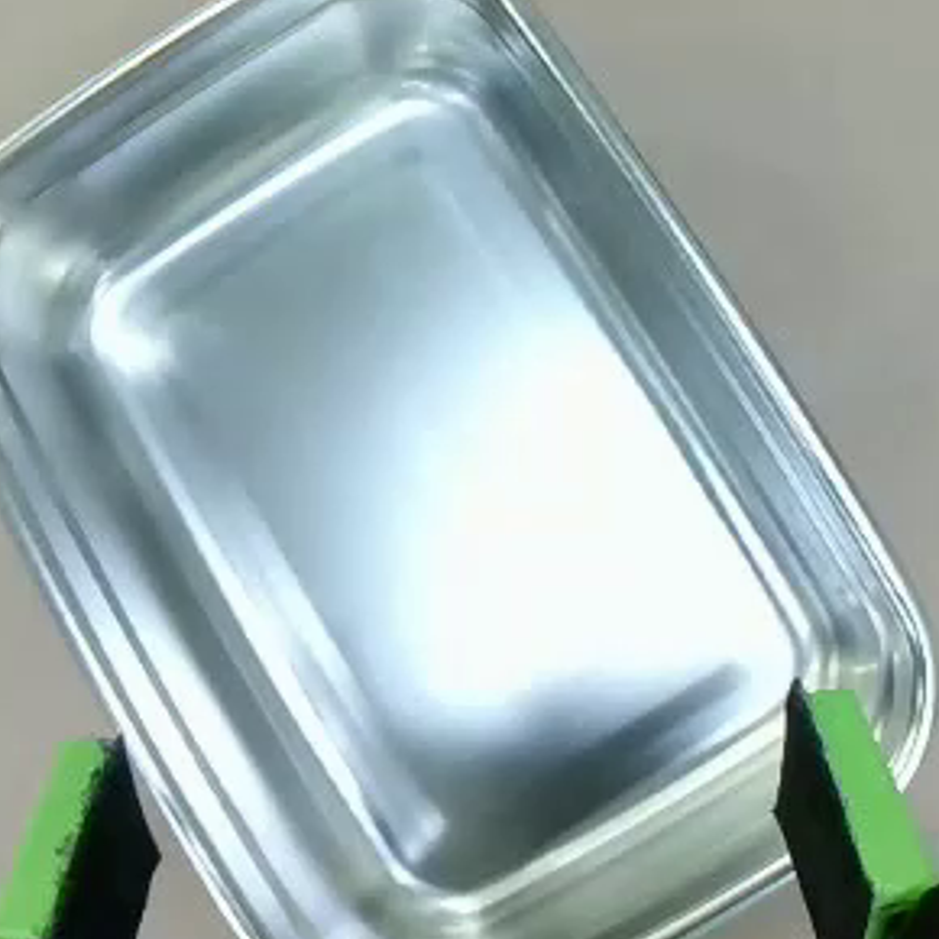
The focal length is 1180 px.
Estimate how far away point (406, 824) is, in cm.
24.0
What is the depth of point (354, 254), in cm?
25.8
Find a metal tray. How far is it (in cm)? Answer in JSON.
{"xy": [432, 516], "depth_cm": 24.8}
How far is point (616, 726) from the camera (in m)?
0.237
